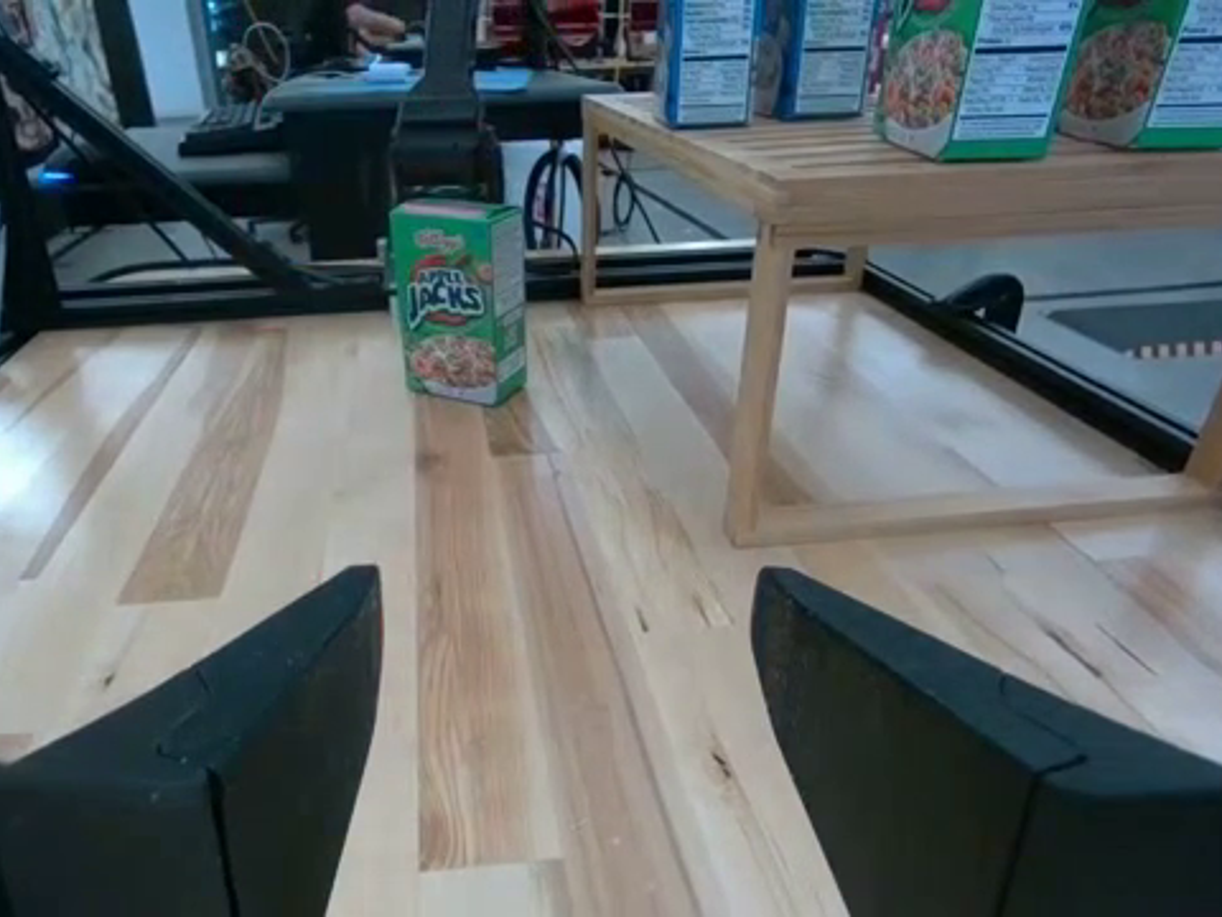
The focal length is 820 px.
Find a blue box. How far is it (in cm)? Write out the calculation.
Location: (703, 59)
Opposite edges: (659, 61), (750, 67)
Apparent span = √((750 - 659)² + (67 - 61)²) = 91 px
Actual span ≈ 4.8 cm
Depth = focal length × actual span / apparent span = 820 × 4.8 / 91 = 43.3 cm
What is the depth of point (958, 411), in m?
0.523
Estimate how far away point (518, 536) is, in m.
0.411
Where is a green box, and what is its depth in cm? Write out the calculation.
Location: (976, 72)
Opposite edges: (884, 80), (1065, 80)
Apparent span = 1065 - 884 = 181 px
Actual span ≈ 7.1 cm
Depth = focal length × actual span / apparent span = 820 × 7.1 / 181 = 32.2 cm
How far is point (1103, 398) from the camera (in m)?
0.494
